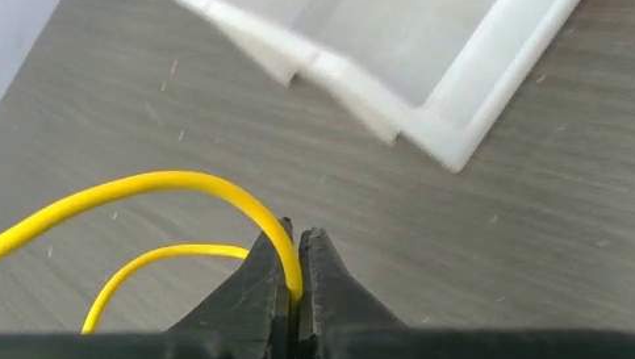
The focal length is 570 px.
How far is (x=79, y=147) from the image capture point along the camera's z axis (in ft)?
1.492

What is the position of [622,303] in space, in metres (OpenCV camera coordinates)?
(0.114, 0.046, 0.215)

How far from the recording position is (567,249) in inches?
9.14

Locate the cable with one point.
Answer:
[87,199]

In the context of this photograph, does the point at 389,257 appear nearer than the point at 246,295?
No

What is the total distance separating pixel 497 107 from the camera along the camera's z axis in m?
0.241

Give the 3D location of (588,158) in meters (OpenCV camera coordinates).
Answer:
(0.114, -0.009, 0.241)

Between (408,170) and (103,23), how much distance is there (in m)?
0.362

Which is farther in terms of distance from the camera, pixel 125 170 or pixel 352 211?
pixel 125 170

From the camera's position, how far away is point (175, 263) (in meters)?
0.347

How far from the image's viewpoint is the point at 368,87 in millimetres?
229

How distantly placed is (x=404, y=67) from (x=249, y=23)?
0.090 m

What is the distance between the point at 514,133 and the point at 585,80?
0.124 feet

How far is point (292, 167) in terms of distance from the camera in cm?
32.6

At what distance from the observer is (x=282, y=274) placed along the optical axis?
0.352 feet

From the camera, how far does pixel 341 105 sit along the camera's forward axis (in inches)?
12.82

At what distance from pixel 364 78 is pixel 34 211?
1.127ft

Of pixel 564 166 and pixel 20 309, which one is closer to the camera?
pixel 564 166
